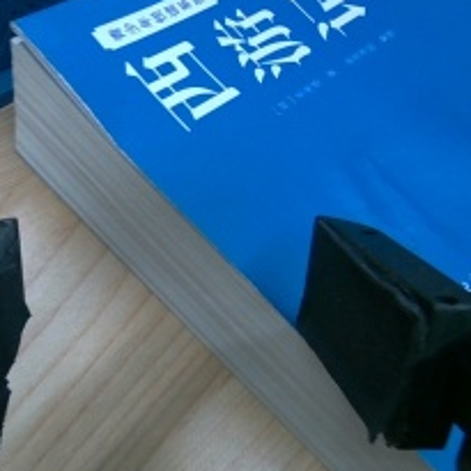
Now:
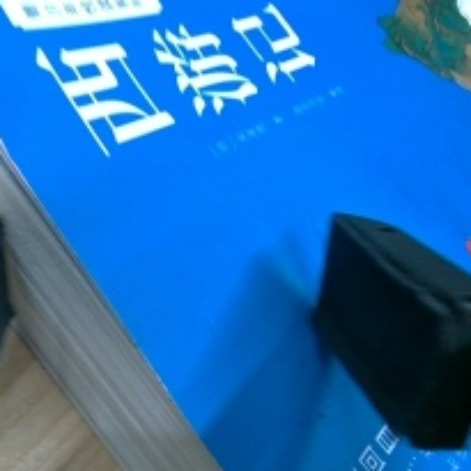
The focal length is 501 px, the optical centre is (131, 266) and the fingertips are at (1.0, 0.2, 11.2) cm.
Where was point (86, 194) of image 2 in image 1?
[179, 159]
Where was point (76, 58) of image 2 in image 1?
[155, 61]
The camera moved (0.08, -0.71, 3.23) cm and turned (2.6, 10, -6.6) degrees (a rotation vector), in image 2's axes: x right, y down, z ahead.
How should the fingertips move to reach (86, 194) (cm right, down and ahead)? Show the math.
Match in image 1: (179, 159)
Lens distortion: small
Corrected for the turn = (179, 159) rotated by (-2.6, -10, 6.6) degrees = (102, 184)
Disparity in x = 102 - 86 = 16 px
Pixels from centre = 102 - 131 = -29 px
Depth = (focal length * move right - pixels from centre * move ahead) / disparity = (501 * 0.08 - (-29) * 3.23) / 16 = (40.08 - (-93.67)) / 16 = 133.75 / 16 = 8.4 cm
Right of the camera = (x - centre x) * depth / focal length = (86 - 131) * 8.4 / 501 = -0.8 cm
Down from the camera = (y - centre y) * depth / focal length = (194 - 266) * 8.4 / 501 = -1.2 cm
From the fingertips = (right, down, depth) - fingertips = (-0.8, -1.2, 8.4) - (1.0, 0.2, 11.2) = (-1.8, -1.4, -2.8) cm
Is that point where the fingertips would close? no
